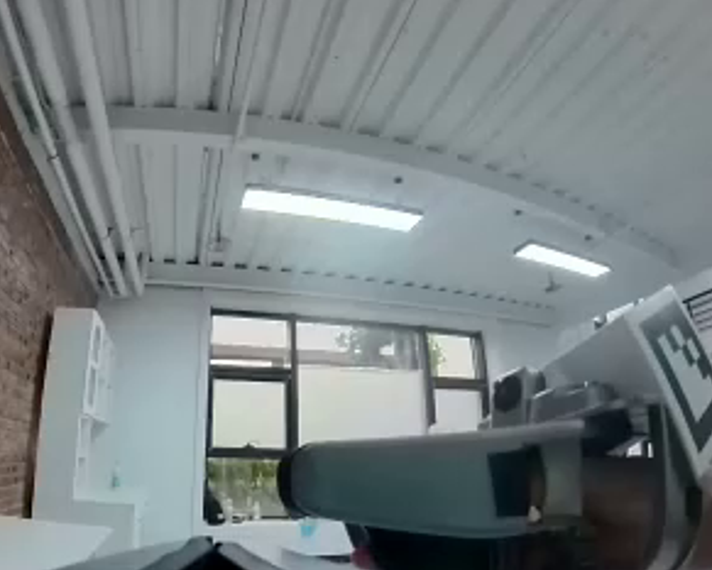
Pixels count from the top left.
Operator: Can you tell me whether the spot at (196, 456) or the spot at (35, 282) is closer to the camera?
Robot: The spot at (35, 282).
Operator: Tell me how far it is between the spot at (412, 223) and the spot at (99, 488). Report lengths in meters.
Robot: 2.93 m.
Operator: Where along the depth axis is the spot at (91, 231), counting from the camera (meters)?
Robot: 2.25 m.
